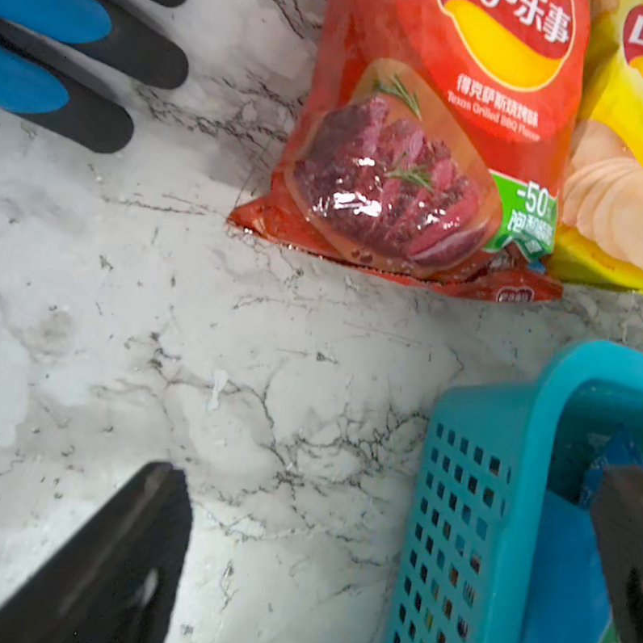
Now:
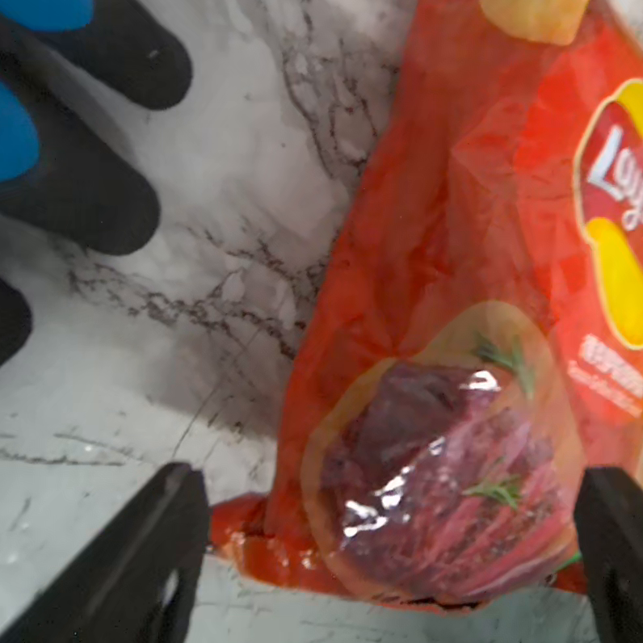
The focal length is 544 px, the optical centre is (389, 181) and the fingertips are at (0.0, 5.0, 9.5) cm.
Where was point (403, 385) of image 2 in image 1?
[334, 118]
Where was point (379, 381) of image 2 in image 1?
[322, 121]
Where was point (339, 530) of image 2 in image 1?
[306, 195]
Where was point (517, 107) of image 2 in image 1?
out of view
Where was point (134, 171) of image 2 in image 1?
[171, 42]
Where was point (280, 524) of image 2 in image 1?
[276, 203]
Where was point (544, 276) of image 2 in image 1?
[414, 39]
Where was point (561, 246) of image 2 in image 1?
[426, 20]
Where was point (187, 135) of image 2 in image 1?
[198, 22]
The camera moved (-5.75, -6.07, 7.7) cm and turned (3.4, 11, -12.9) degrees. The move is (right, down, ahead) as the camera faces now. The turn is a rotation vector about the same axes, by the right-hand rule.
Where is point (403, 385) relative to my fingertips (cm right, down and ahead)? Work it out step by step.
Match in image 1: (334, 118)
Lens distortion: small
With the camera's turn undone = (334, 118) rotated by (-3.4, -11, 12.9) degrees = (239, 126)
Parallax in y = 126 − 385 = -259 px
Pixels from centre = 126 − 181 = -55 px
Depth = (focal length × move down − pixels from centre × move ahead) / parallax = (544 × (-6.07) − (-55) × 7.7) / (-259) = (-3302.08 − (-423.5)) / (-259) = -2878.58 / (-259) = 11.1 cm
Right of the camera ≈ 0.3 cm
Down from the camera ≈ 3.9 cm
From the fingertips = (right, down, depth) − fingertips = (0.3, 3.9, 11.1) − (0.0, 5.0, 9.5) = (0.3, -1.1, 1.6) cm
Would closing now pinch that exact spot? no
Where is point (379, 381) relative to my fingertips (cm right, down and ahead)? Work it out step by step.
Match in image 1: (322, 121)
Lens distortion: small
With the camera's turn undone = (322, 121) rotated by (-3.4, -11, 12.9) degrees = (226, 126)
Parallax in y = 126 − 381 = -255 px
Pixels from centre = 126 − 181 = -55 px
Depth = (focal length × move down − pixels from centre × move ahead) / parallax = (544 × (-6.07) − (-55) × 7.7) / (-255) = (-3302.08 − (-423.5)) / (-255) = -2878.58 / (-255) = 11.3 cm
Right of the camera ≈ -0.2 cm
Down from the camera ≈ 3.9 cm
From the fingertips = (right, down, depth) − fingertips = (-0.2, 3.9, 11.3) − (0.0, 5.0, 9.5) = (-0.2, -1.1, 1.8) cm
Would closing now pinch that exact spot? no
